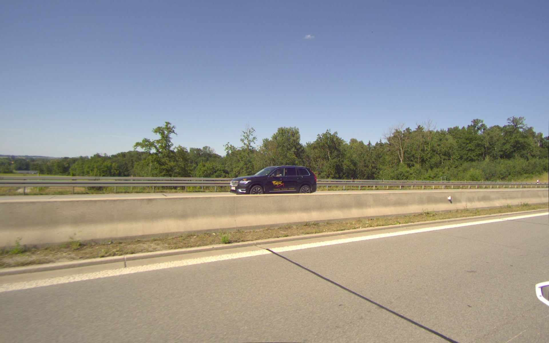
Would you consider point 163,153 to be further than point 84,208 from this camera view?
Yes

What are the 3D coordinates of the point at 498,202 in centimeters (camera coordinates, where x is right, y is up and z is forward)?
(1121, -140, 1419)

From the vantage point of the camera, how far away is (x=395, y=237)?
6.66 meters

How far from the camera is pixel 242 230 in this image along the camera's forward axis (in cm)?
697

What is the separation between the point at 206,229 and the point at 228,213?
2.26 feet

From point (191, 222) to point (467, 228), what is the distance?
24.9 feet

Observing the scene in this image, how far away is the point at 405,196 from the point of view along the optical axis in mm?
10601

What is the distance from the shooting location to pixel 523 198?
1597 cm

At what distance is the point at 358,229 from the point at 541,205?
13648 mm

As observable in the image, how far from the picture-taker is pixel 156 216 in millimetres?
6125

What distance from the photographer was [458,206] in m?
12.3

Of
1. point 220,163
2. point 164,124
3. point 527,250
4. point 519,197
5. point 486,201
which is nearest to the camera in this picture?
point 527,250

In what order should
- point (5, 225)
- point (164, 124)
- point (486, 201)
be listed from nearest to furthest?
point (5, 225) < point (486, 201) < point (164, 124)

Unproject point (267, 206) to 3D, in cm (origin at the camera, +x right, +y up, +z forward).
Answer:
(-24, -85, 755)

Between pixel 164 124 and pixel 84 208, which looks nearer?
pixel 84 208

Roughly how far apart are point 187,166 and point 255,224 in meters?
64.9

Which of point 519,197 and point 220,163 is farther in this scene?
point 220,163

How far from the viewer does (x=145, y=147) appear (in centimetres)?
6023

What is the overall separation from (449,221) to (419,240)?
3837 millimetres

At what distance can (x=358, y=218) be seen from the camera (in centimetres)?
894

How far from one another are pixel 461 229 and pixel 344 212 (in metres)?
3.21

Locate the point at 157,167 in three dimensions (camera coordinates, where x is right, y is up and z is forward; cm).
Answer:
(-2603, 138, 6130)

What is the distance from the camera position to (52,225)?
5197mm
